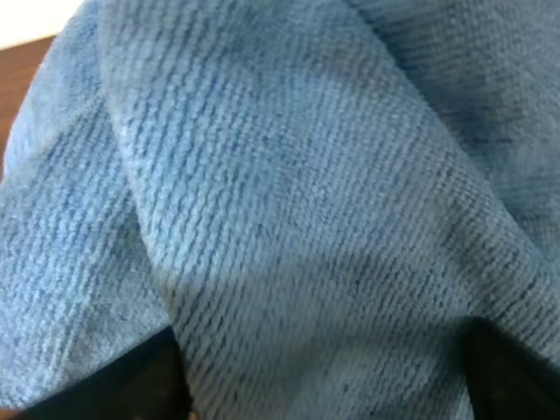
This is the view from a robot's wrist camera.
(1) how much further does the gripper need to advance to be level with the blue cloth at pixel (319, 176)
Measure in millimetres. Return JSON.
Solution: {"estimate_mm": 6}
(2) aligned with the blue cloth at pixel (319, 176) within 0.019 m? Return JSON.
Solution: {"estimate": false}
